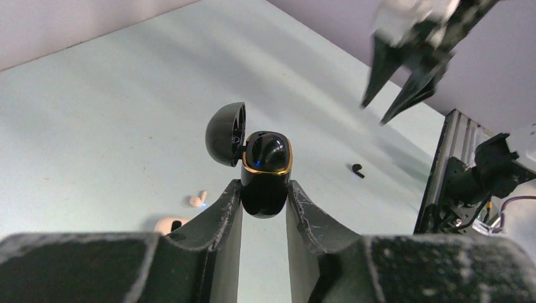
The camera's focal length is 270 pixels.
In the real world, how wide is the glossy black capsule seen at (267, 158), in millimeters?

20 mm

What is the depth value of the glossy black capsule seen at (267, 158)?
[a] 73 mm
[b] 115 mm

b

length the glossy black capsule seen at (267, 158) please
[a] 25 mm
[b] 41 mm

b

